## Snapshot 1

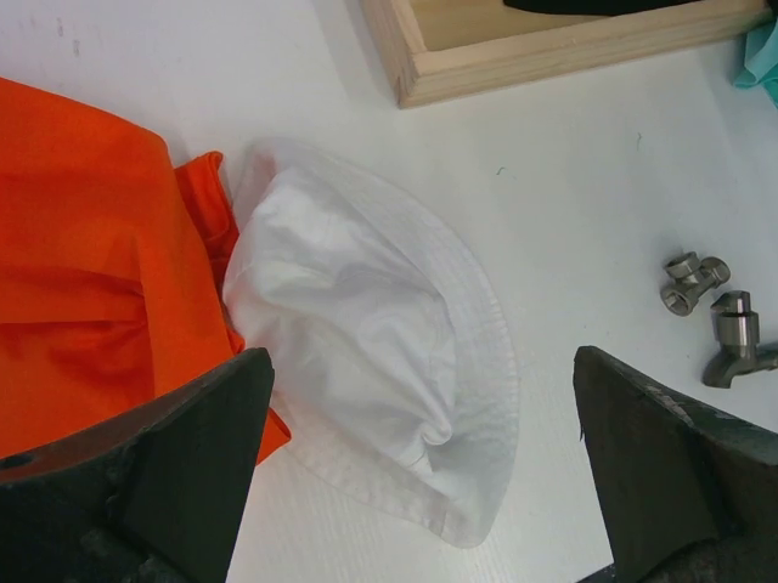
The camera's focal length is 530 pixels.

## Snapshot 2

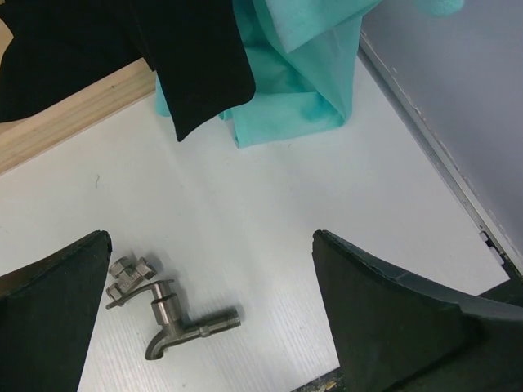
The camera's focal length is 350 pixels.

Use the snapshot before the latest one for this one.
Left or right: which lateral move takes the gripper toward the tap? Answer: right
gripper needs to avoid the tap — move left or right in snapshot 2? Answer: right
